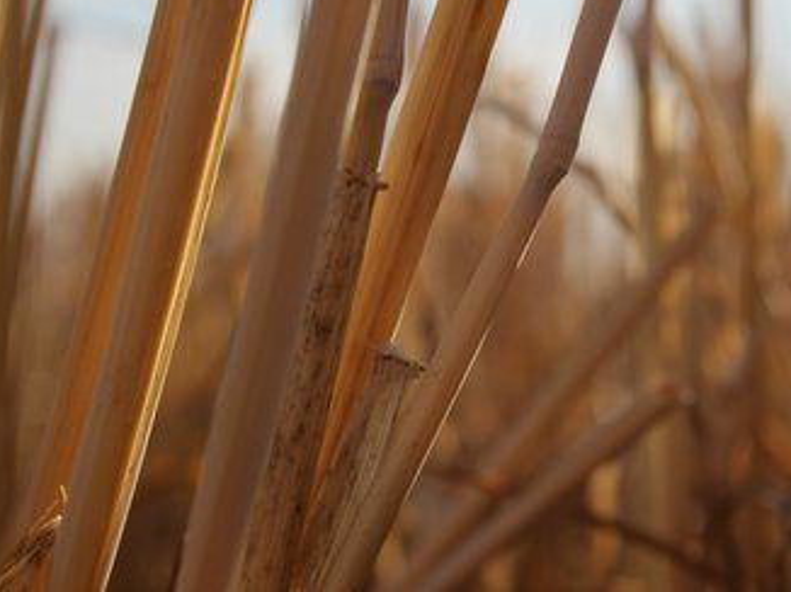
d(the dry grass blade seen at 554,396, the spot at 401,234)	18.7 centimetres.
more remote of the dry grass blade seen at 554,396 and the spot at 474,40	The dry grass blade seen at 554,396.
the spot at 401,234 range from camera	33.3 centimetres.
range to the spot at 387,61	31.6 centimetres.
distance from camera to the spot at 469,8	33.0 centimetres.
